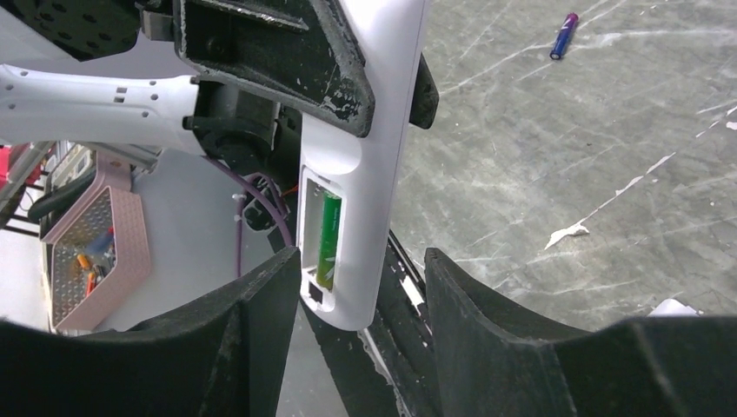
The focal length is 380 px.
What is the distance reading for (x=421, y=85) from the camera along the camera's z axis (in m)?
0.126

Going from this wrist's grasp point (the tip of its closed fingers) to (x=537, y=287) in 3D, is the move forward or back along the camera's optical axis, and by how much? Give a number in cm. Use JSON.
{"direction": "forward", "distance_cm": 14.9}

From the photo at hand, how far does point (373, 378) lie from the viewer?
0.337 meters

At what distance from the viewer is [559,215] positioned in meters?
0.306

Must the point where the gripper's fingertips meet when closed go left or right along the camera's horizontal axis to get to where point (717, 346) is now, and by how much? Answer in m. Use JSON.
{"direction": "right", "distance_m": 0.035}

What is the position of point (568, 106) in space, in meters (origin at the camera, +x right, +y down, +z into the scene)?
(0.170, -0.088, 0.330)

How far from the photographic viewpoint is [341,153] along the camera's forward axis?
0.134 m

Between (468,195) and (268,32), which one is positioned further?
(468,195)

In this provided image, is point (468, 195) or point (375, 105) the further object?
point (468, 195)

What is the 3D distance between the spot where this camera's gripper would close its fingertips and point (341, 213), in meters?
0.018

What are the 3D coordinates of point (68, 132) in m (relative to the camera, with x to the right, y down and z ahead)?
(-0.286, -0.069, 0.347)

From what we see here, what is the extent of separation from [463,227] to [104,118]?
1.116 ft

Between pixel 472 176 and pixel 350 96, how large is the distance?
0.266m

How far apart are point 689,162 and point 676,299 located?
10.0 cm

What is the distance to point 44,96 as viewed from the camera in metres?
0.326

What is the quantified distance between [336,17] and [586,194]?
0.268 metres

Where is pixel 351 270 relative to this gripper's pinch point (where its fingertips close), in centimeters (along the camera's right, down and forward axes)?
(-0.4, 0.7, 0.3)

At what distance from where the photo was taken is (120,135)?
1.160 ft

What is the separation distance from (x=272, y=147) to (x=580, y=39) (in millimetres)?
306

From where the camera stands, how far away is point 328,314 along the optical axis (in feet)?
0.541

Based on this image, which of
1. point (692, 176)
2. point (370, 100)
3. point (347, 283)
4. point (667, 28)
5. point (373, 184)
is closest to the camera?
point (370, 100)

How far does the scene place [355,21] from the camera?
0.361 feet

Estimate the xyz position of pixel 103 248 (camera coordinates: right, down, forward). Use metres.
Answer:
(-0.481, 0.074, 0.662)

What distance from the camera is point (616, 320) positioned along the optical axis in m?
0.266

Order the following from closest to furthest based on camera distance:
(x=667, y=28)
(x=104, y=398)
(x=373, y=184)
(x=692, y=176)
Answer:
(x=104, y=398), (x=373, y=184), (x=692, y=176), (x=667, y=28)

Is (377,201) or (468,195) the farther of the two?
(468,195)

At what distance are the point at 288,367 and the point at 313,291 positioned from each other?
0.262m
